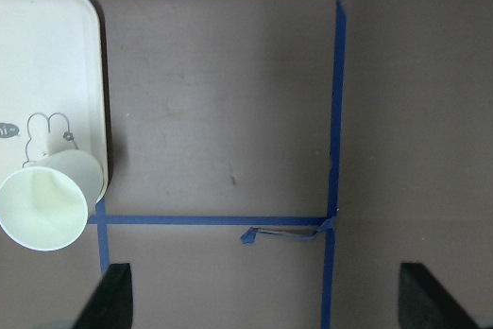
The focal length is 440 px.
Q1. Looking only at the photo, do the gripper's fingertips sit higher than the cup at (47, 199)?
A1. No.

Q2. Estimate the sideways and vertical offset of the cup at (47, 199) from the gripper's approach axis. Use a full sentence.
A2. Move the gripper 19.9 centimeters to the left and 5.7 centimeters down.

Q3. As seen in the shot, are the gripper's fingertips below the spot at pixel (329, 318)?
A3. No.

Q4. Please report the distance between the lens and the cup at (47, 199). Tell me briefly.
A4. Roughly 43.0 centimeters from the viewpoint.

